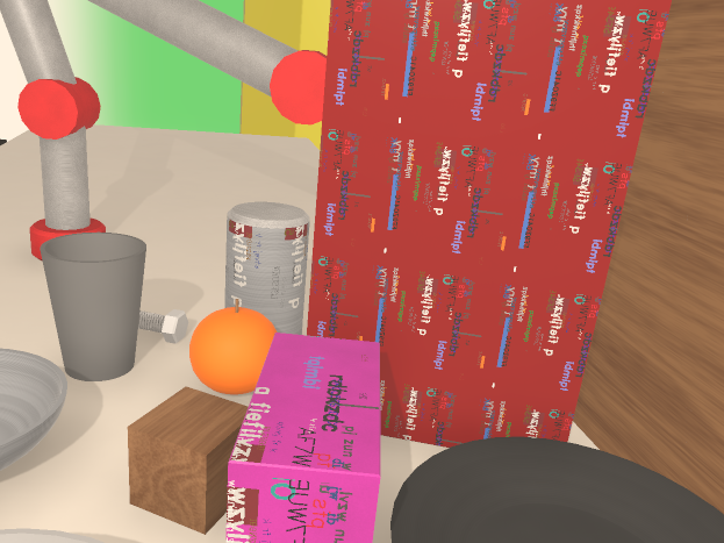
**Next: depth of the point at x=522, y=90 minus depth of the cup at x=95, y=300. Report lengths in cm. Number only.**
-9.0

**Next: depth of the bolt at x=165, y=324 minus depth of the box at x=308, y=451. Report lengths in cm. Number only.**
25.8

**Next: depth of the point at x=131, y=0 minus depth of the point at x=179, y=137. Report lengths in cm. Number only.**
-99.9

